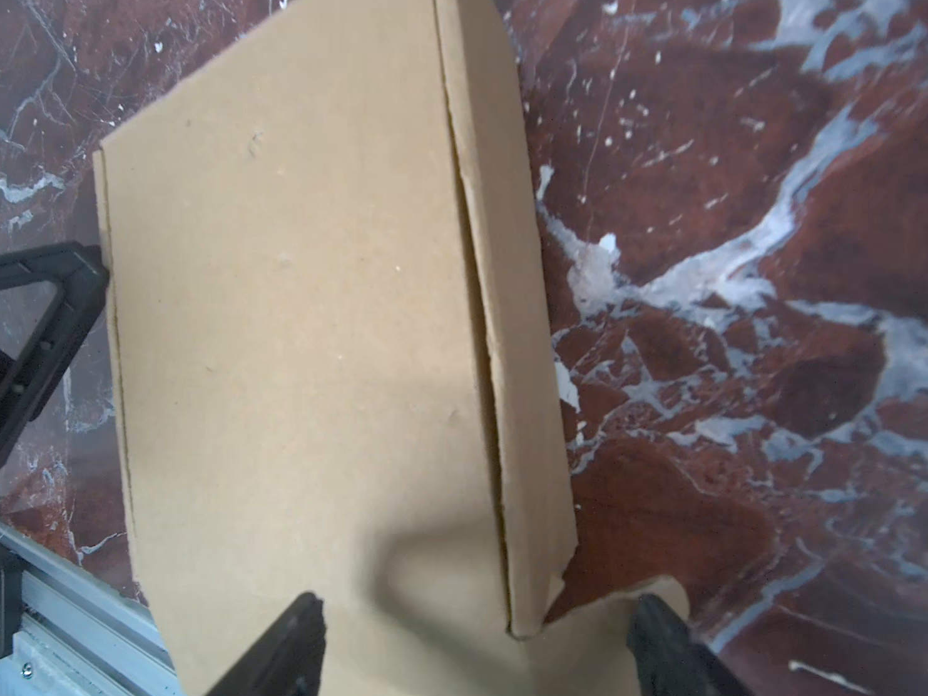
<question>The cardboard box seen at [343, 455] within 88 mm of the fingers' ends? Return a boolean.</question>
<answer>True</answer>
